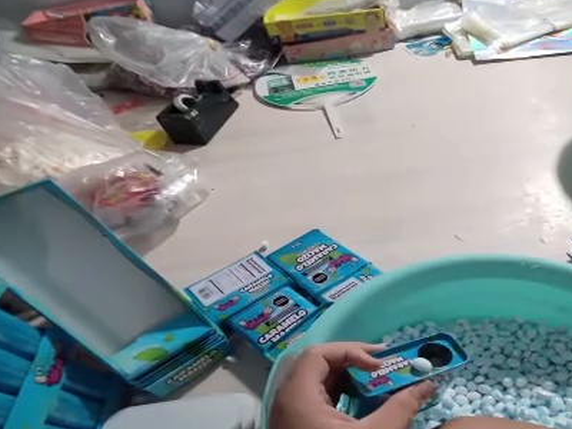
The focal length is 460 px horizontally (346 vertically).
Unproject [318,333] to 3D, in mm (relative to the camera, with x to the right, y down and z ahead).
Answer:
(26, 125, 354)

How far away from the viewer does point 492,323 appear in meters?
0.402

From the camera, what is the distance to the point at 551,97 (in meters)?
0.705

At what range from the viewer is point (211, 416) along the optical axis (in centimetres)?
40.3

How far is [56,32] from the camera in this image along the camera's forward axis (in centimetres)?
105.0

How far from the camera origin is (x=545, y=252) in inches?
18.18

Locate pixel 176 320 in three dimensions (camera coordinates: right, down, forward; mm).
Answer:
(-100, 137, 464)

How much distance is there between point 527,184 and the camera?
1.854 ft

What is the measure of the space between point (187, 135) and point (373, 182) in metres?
0.334

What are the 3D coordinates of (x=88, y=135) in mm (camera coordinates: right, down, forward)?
(-265, -140, 767)

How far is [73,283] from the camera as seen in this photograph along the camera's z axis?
450 mm

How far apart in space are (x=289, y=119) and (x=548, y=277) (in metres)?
0.605

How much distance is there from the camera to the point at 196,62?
92.2cm

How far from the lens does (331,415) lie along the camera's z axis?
24.0 centimetres
